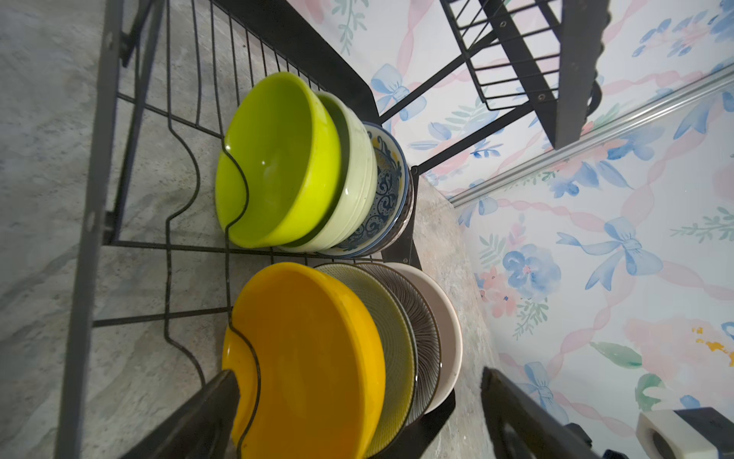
[INFO] distance camera to the yellow bowl at x=307, y=324: 14 cm
[INFO] distance camera to the blue-patterned white bowl at x=360, y=244: 21 cm
[INFO] distance camera to the lime green bowl at x=281, y=139: 19 cm
[INFO] side offset from the fingertips to the lime green bowl at x=281, y=139: Left: 6 cm
[INFO] wrist image vertical delta from the gripper's centerline to the lime green bowl at x=281, y=139: Up: 6 cm
[INFO] TCP lateral offset to the yellow bowl at x=307, y=324: Left: 3 cm
